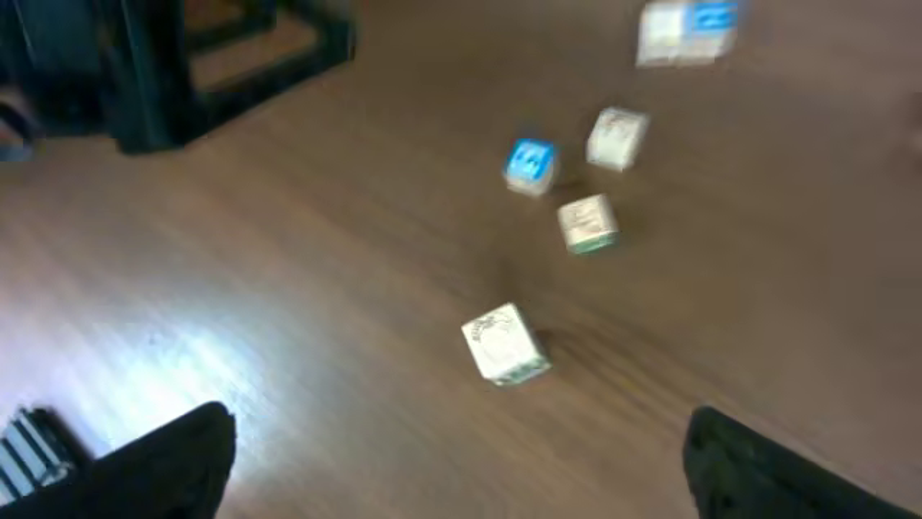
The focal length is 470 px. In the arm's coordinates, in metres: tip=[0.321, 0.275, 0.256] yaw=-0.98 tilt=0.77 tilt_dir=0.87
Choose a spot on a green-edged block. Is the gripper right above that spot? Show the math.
Green-edged block: at (607, 240)
Going straight down, the gripper lands at: (555, 413)
Offset right in the image ~ 0.047 m
Offset up in the image ~ 0.122 m
Image right, in the arm's axes = (cos(yaw), sin(yaw)) = (cos(-0.98), sin(-0.98)) = (0.557, -0.830)
Image up, in the arm's axes = (-sin(yaw), cos(yaw)) = (0.830, 0.557)
Move = offset right * image right + offset up * image up = 0.047 * (0.557, -0.830) + 0.122 * (0.830, 0.557) = (0.127, 0.029) m
Goal = tip + move = (0.321, 0.275) + (0.127, 0.029) = (0.448, 0.304) m
Length of the move = sqrt(0.127**2 + 0.029**2) = 0.130 m
Lined up (within 0.02 m)? 0.130 >= 0.02, so no
